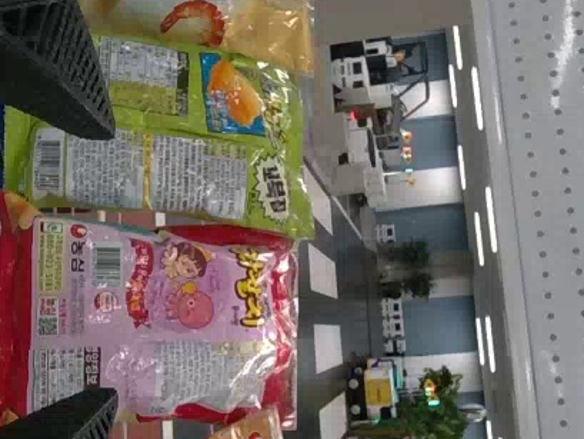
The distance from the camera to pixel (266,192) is 44.9 cm.
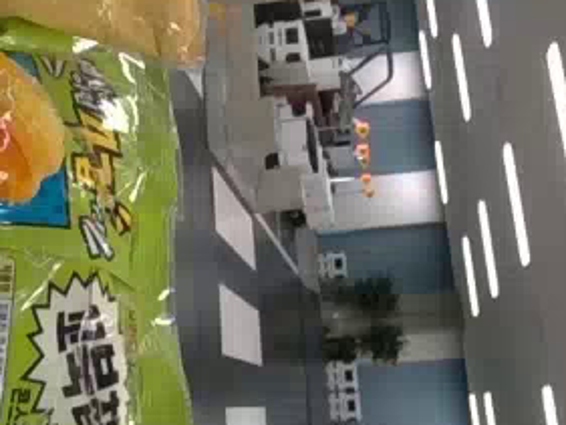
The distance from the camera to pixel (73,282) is 23.6 cm.
